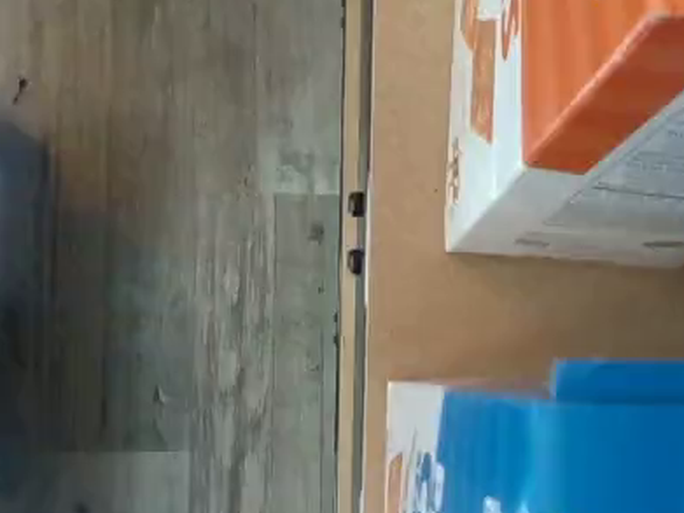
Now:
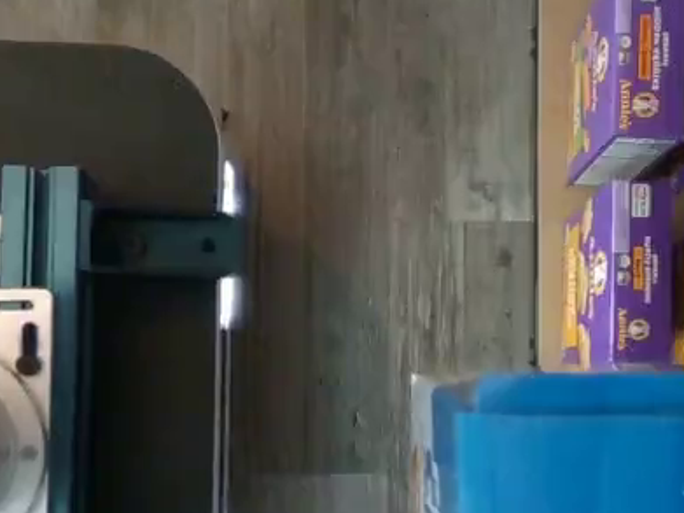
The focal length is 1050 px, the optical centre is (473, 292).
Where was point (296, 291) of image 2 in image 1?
[96, 263]
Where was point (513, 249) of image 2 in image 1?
[325, 223]
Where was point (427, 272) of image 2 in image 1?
[236, 245]
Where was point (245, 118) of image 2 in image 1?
[44, 85]
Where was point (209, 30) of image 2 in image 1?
out of view
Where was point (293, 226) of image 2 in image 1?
[93, 197]
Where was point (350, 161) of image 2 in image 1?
[156, 131]
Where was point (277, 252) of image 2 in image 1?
[76, 223]
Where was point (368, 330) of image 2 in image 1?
[172, 304]
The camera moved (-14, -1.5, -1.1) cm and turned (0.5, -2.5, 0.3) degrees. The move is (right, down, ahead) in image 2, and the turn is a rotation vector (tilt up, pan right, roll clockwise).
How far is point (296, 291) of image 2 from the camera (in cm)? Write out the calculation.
In image 1: (96, 263)
Lens distortion: small
With the camera's turn undone = (96, 263) rotated by (-0.5, 2.5, -0.3) degrees = (147, 274)
Shift in x = 147 - 296 = -149 px
Pixels from centre = 147 - 473 = -326 px
Depth = (focal length * move right - pixels from centre * move ahead) / shift = (1050 * (-14) - (-326) * (-1.1)) / (-149) = (-14700 - 358.6) / (-149) = -15058.6 / (-149) = 101.1 cm
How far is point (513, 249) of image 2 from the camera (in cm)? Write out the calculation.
In image 1: (325, 223)
Lens distortion: small
With the camera's turn undone = (325, 223) rotated by (-0.5, 2.5, -0.3) degrees = (371, 233)
Shift in x = 371 - 513 = -142 px
Pixels from centre = 371 - 473 = -102 px
Depth = (focal length * move right - pixels from centre * move ahead) / shift = (1050 * (-14) - (-102) * (-1.1)) / (-142) = (-14700 - 112.2) / (-142) = -14812.2 / (-142) = 104.3 cm
